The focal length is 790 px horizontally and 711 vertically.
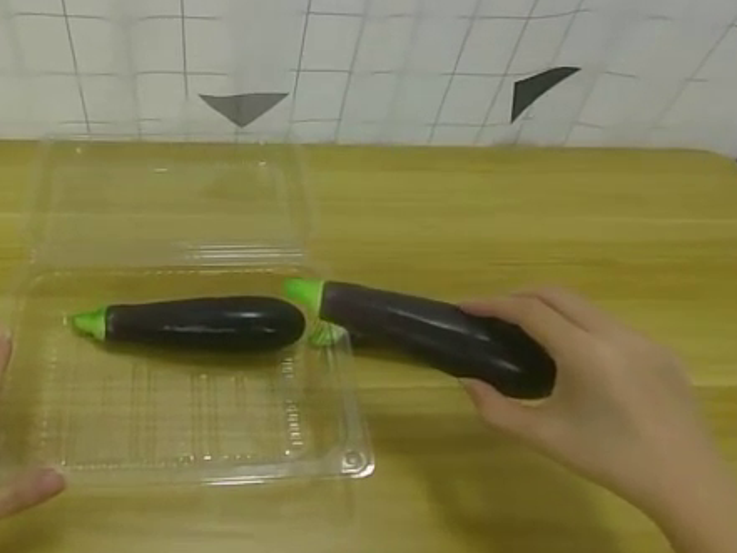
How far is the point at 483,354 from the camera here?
1.494 feet

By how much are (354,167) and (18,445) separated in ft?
1.226

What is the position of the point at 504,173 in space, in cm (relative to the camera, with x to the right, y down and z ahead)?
(12.3, -10.6, 75.0)

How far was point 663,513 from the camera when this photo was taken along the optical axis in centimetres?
39.9

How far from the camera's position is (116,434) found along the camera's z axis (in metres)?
0.516

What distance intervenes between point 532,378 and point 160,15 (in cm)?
38.0

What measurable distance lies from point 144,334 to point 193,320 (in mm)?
37

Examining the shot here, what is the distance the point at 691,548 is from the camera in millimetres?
396

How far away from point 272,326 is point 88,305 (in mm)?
136

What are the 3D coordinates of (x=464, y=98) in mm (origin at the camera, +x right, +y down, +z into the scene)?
(85, -174, 710)

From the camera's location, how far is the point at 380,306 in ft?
1.532

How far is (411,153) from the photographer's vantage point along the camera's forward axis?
74.8 cm

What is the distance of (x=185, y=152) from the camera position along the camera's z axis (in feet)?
2.338

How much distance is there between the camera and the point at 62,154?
0.667 meters

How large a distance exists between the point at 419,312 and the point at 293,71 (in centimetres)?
29.9

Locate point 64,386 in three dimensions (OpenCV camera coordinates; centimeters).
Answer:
(-20.6, 8.4, 53.0)

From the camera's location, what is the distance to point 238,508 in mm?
508
